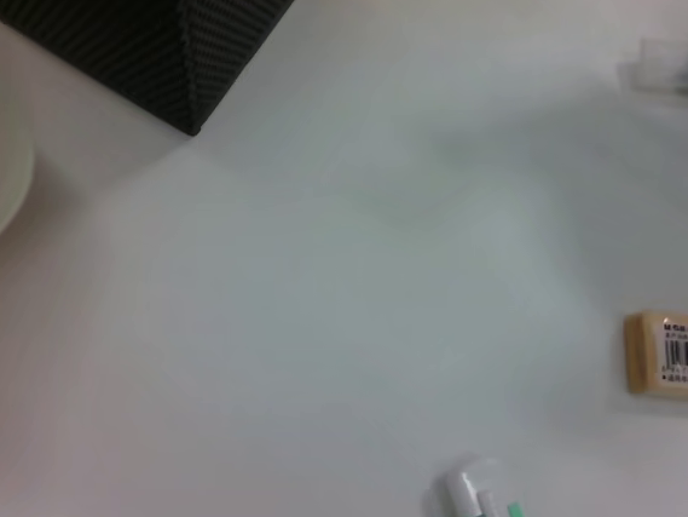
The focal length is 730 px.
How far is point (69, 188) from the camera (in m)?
0.205
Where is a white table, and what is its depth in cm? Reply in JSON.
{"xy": [351, 262], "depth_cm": 20.9}
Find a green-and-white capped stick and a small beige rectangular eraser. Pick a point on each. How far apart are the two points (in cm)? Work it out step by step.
Green-and-white capped stick: pixel (478, 503), depth ≈ 18.8 cm
Small beige rectangular eraser: pixel (681, 357), depth ≈ 20.1 cm
Offset across the image ≈ 6.7 cm
Depth offset = 20.1 − 18.8 = 1.3 cm
Total distance = √(offset across the image² + depth offset²) = √(6.7² + 1.3²) = 6.8 cm
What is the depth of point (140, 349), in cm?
19.5
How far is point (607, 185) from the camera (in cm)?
22.6
